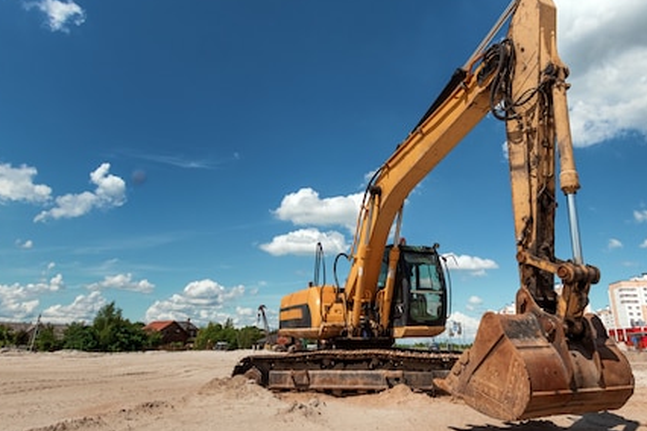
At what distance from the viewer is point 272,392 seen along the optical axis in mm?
9491

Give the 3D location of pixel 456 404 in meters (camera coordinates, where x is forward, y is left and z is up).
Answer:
(7.61, -2.20, -3.08)

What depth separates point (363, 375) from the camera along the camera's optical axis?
29.6 feet

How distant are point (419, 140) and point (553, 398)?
17.3ft

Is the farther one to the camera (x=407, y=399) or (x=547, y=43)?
(x=407, y=399)

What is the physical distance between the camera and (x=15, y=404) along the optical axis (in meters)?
9.24

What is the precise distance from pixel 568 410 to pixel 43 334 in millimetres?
48387

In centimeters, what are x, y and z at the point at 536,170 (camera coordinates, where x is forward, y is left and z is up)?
(530, -254, 53)

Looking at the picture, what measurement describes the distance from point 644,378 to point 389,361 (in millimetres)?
11333

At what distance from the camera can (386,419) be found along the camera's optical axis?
21.5ft

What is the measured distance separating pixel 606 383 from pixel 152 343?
58.7 m

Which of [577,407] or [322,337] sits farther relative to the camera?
[322,337]

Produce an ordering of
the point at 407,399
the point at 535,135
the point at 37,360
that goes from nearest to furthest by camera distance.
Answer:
the point at 535,135 → the point at 407,399 → the point at 37,360

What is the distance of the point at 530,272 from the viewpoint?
201 inches

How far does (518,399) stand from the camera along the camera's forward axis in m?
4.22

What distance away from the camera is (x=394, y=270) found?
986 cm

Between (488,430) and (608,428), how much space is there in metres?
1.91

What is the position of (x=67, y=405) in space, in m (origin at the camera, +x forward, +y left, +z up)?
(9.30, 4.54, -3.42)

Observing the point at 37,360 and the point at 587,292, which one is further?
the point at 37,360

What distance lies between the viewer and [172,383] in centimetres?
1391

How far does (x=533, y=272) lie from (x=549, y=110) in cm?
195

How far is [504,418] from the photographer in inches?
170

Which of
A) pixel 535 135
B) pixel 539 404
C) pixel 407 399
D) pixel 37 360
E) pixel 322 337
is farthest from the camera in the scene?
pixel 37 360
